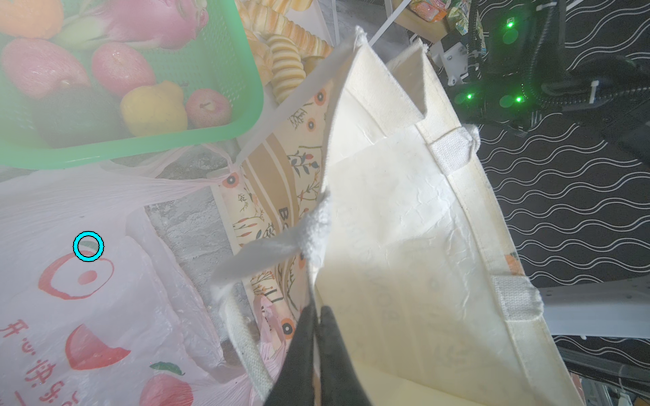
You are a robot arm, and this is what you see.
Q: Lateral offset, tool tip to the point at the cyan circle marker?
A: 26.1 centimeters left.
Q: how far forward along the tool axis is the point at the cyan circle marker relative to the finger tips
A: 14.7 centimeters in the pointing direction.
